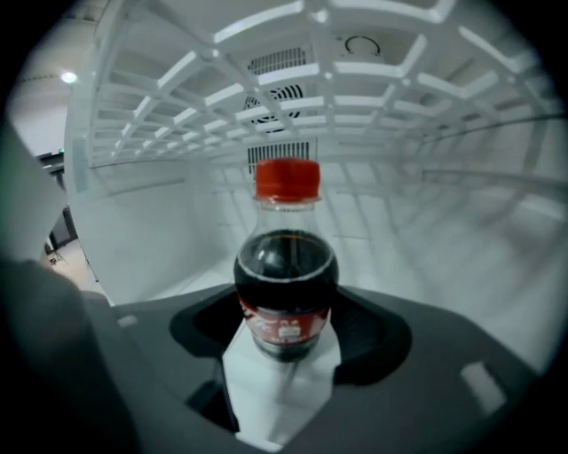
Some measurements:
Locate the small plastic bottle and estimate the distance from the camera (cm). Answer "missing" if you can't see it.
<287, 292>, 5.8 centimeters

